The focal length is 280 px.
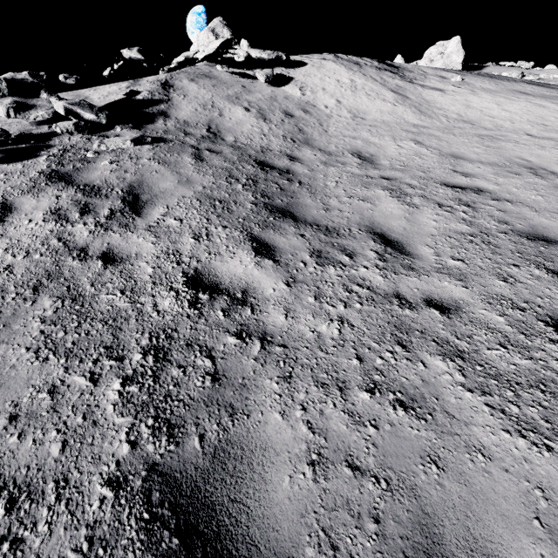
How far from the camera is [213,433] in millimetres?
2080

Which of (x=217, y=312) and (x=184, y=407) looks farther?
(x=217, y=312)

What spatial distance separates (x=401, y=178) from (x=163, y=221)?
5299mm

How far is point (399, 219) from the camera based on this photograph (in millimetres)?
4895

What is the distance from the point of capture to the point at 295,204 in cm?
518

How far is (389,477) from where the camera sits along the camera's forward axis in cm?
189

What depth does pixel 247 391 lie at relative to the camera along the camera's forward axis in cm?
237

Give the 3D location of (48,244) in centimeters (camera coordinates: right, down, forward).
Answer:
(-317, -47, 384)

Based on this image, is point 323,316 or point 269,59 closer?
point 323,316

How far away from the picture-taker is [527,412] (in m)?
2.27

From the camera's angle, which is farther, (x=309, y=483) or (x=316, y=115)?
(x=316, y=115)

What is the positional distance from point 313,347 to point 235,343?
0.78 metres

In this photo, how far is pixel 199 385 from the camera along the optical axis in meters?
2.39

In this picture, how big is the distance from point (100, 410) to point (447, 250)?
459 centimetres

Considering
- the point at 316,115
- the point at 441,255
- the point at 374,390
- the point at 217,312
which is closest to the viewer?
the point at 374,390

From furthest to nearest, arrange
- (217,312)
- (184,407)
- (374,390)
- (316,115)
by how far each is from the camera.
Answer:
(316,115), (217,312), (374,390), (184,407)

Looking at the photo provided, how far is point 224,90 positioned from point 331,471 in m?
11.8

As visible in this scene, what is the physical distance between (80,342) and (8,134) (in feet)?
20.9

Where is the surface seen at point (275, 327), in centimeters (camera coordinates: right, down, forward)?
(-3, 52, 298)

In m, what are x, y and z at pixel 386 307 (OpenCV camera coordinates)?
(1.25, 0.33, 3.24)

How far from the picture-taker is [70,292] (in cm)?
325

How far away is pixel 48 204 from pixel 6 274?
1.66 metres

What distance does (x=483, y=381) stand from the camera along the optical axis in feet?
8.20
